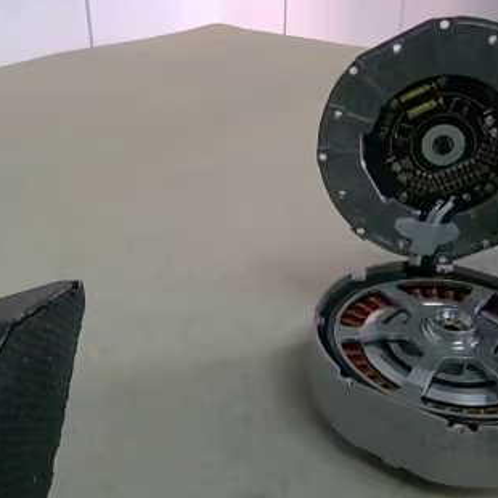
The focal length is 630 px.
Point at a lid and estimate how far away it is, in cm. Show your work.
Location: (431, 132)
Edges: (408, 256), (455, 18)
Span in the image = √((455 − 408)² + (256 − 18)²) = 243 px
Physical span ≈ 8.0 cm
Depth = focal length × physical span / span in the image = 630 × 8.0 / 243 = 20.7 cm
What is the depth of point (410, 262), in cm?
22.4
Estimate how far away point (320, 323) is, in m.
0.210
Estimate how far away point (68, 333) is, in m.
0.096
